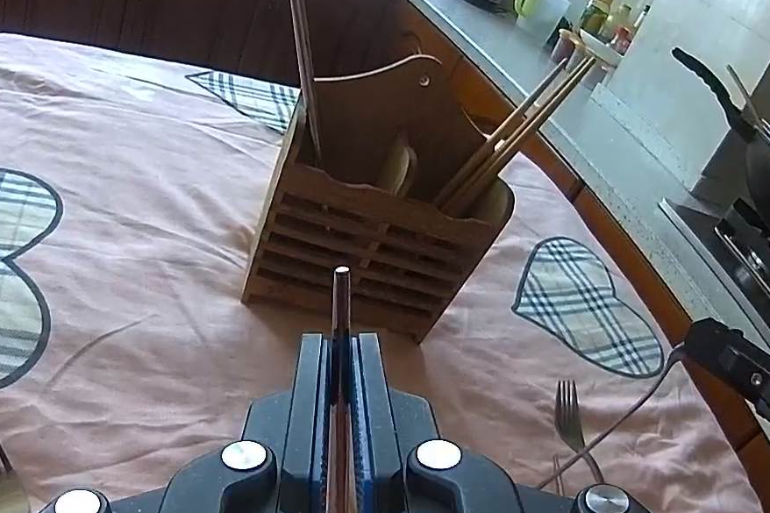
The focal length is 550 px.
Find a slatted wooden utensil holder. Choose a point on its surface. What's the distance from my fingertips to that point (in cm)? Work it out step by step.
Where the fingertips would meet: at (334, 351), depth ≈ 13.1 cm
Slatted wooden utensil holder: at (375, 240), depth ≈ 35.6 cm
Ahead = object depth - fingertip depth = 35.6 - 13.1 = 22.5 cm
Right of the fingertips ≈ 2.7 cm
Down from the fingertips ≈ -1.4 cm
Total distance = √(ahead² + right² + down²) = √(22.5² + 2.7² + (-1.4)²) = 22.7 cm
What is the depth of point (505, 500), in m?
0.07
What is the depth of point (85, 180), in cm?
41.8
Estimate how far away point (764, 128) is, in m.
0.68
